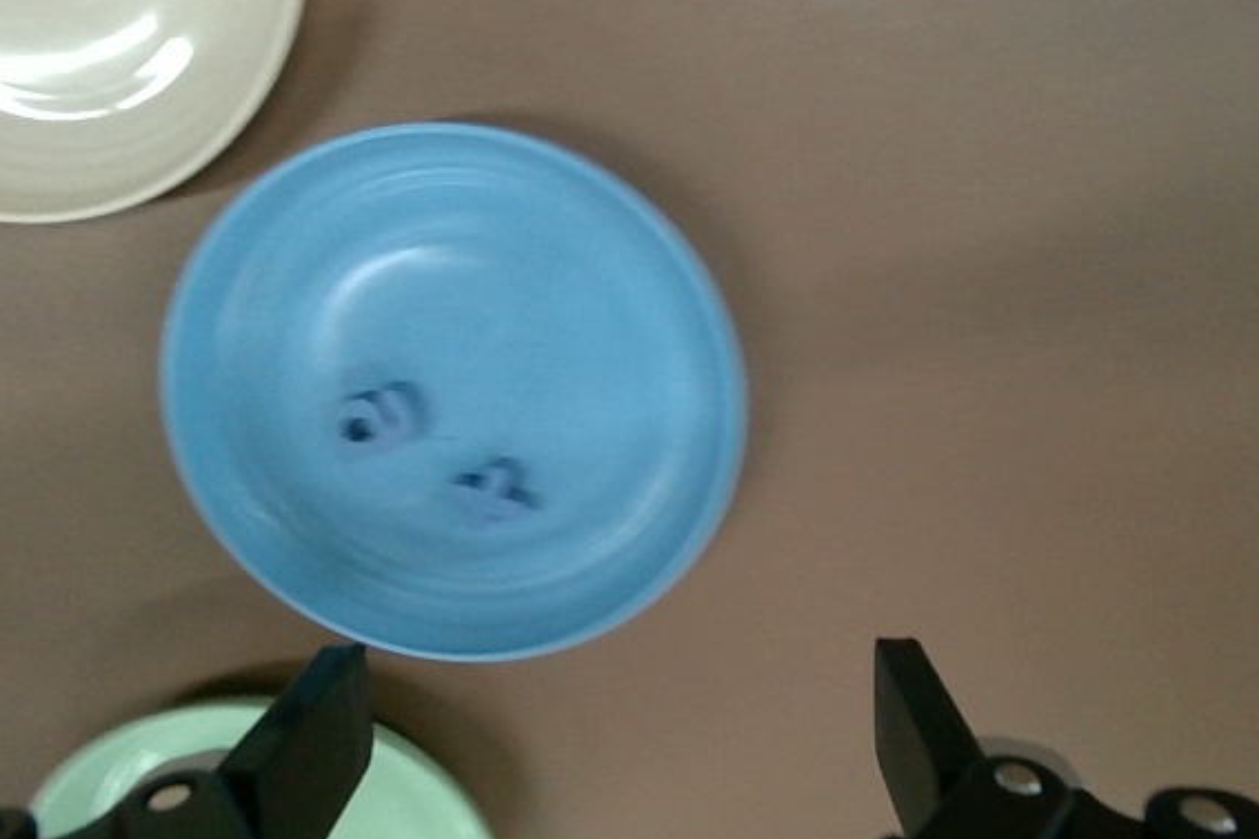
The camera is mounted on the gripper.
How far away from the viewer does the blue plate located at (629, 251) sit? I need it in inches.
11.6 inches
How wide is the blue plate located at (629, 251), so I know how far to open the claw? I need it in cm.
20.1 centimetres
